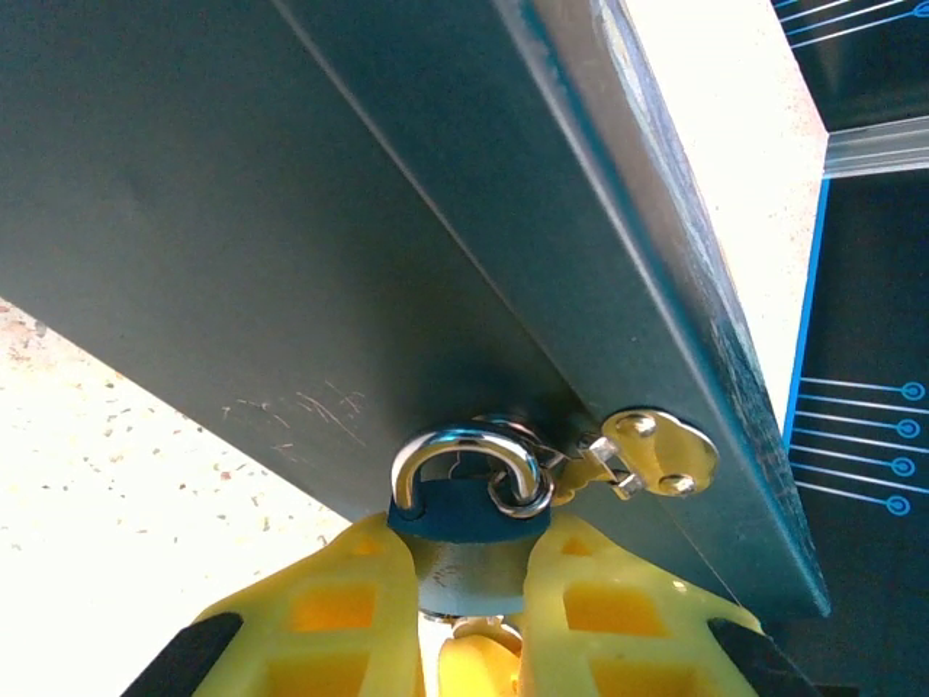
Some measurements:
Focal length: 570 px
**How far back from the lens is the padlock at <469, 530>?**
8.1 centimeters

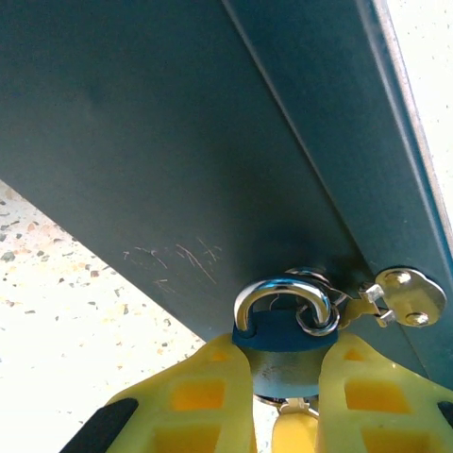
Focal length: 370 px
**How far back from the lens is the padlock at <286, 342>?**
8.3 centimeters

